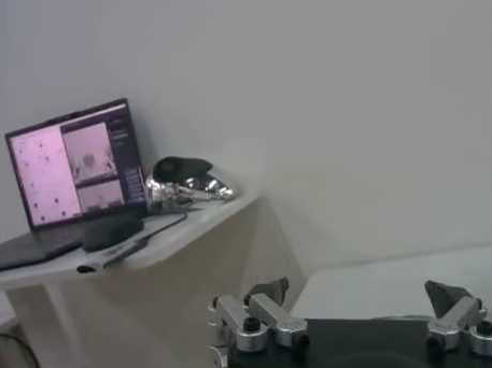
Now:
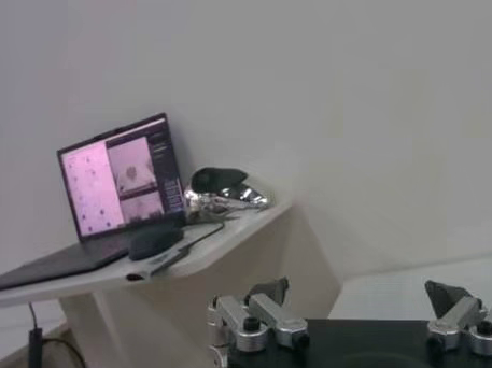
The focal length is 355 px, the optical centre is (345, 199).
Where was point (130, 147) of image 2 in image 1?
[88, 133]
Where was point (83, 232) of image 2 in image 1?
[35, 222]
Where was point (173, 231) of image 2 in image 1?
[132, 222]
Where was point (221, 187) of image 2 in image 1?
[185, 178]
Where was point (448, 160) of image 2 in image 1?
[414, 156]
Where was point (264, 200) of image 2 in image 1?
[229, 192]
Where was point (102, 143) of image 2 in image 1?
[57, 128]
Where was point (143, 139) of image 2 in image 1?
[102, 125]
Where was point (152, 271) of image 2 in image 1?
[105, 263]
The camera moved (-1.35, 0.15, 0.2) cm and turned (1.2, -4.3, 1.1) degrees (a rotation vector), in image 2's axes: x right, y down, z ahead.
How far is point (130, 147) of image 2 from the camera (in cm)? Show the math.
In image 1: (88, 133)
Lens distortion: small
Corrected for the turn = (88, 133) rotated by (-1.2, 4.3, -1.1) degrees = (126, 148)
Parallax in x = 126 - 130 = -4 px, too small to triangulate
Estimated depth ≈ 83.8 cm
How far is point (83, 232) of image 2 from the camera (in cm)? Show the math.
In image 1: (35, 222)
Lens distortion: small
Corrected for the turn = (35, 222) rotated by (-1.2, 4.3, -1.1) degrees = (79, 233)
Parallax in x = 79 - 83 = -4 px, too small to triangulate
Estimated depth ≈ 90.9 cm
